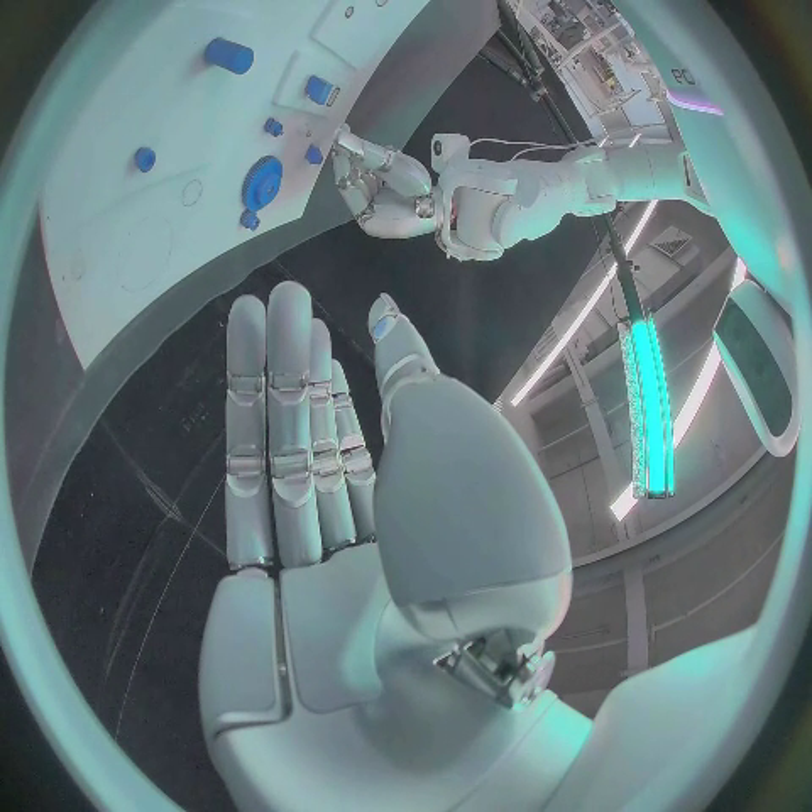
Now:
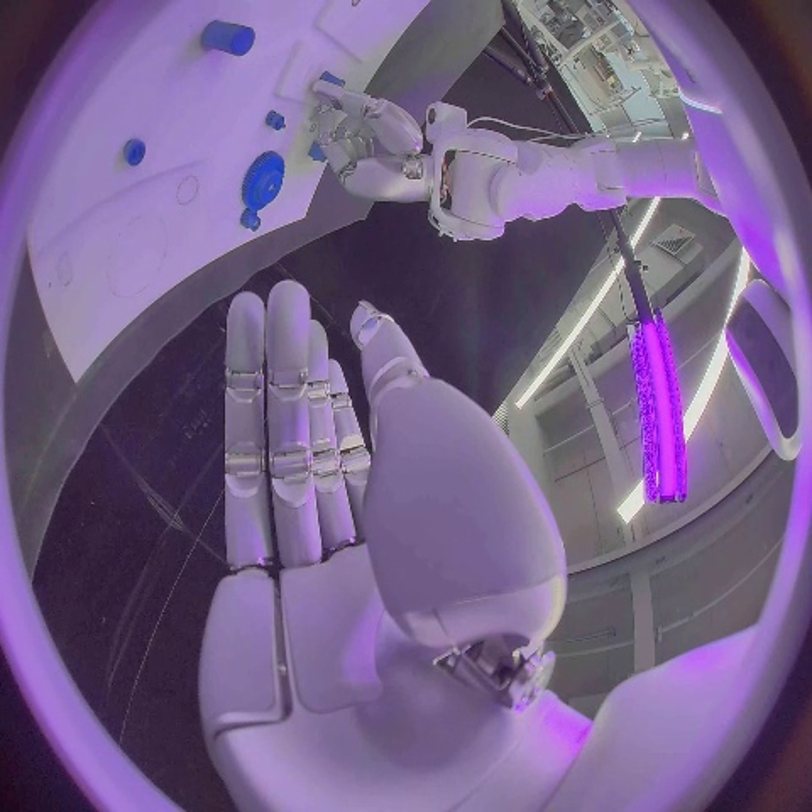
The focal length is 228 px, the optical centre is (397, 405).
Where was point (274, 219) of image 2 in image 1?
[272, 219]
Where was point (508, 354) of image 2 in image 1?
[502, 352]
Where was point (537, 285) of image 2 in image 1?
[531, 284]
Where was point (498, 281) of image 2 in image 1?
[492, 280]
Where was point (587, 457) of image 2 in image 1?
[582, 456]
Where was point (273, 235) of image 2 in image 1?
[271, 234]
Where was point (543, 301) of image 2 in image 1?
[538, 301]
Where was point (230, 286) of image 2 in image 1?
[229, 283]
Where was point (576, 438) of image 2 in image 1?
[570, 438]
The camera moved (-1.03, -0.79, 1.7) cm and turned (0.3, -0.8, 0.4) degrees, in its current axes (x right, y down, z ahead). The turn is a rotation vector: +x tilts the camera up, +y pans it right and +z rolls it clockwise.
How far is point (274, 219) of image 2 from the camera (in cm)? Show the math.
Same point in image 1: (272, 219)
Lens distortion: too large to triangulate
Depth: about 28.0 cm
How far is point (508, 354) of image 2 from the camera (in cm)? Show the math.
Same point in image 1: (502, 352)
Lens distortion: too large to triangulate
Depth: about 123.9 cm
